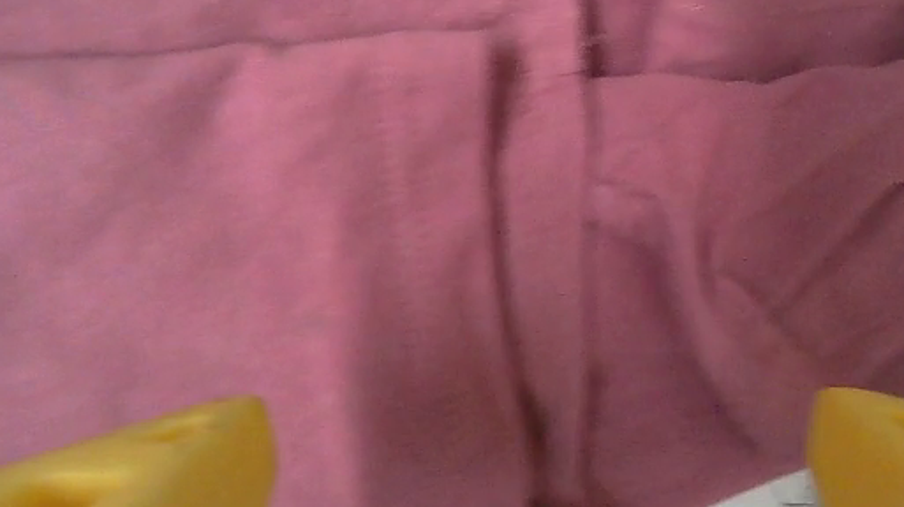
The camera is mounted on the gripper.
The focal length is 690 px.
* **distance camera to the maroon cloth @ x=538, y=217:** 161 millimetres.
